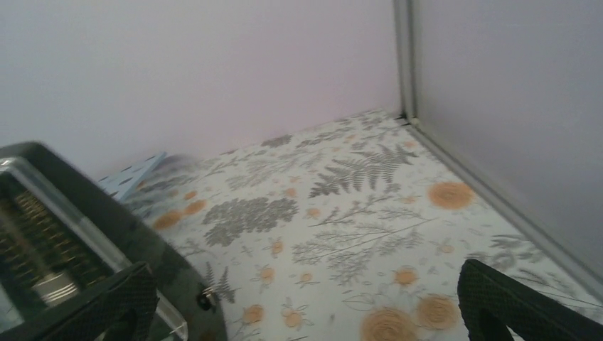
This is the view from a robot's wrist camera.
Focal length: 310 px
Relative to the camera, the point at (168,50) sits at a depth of 46 centimeters.
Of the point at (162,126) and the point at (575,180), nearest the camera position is the point at (575,180).
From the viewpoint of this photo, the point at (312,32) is 48 centimeters away.
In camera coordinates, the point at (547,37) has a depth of 26 centimeters.
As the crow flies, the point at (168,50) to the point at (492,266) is 50 centimeters.
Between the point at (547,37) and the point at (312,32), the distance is 31 centimeters.
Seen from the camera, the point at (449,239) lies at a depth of 29 centimeters.
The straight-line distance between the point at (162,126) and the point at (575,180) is 55 centimeters.
